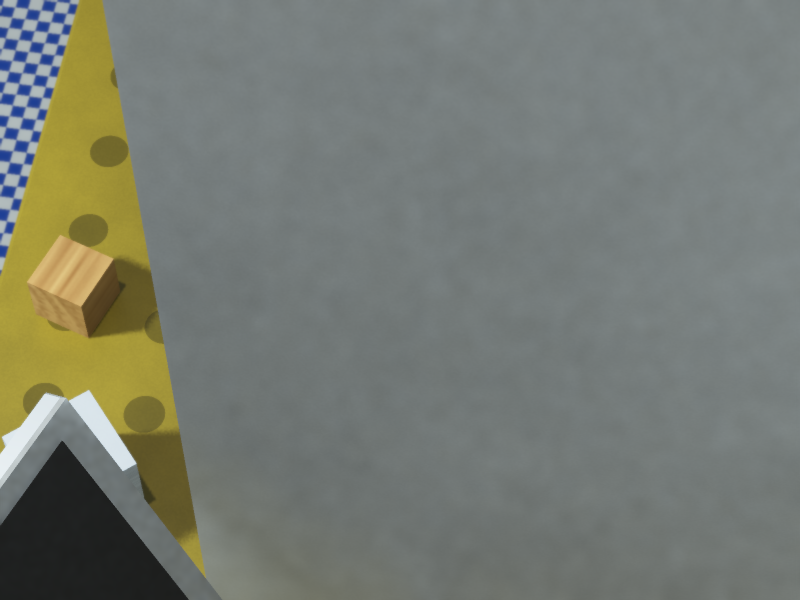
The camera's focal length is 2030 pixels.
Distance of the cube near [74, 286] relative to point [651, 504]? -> roughly 270 mm
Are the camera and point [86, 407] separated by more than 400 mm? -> yes
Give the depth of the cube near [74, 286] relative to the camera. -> roughly 767 mm
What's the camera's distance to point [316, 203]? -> roughly 479 mm
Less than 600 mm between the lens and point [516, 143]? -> yes
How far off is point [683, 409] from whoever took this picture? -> roughly 541 mm
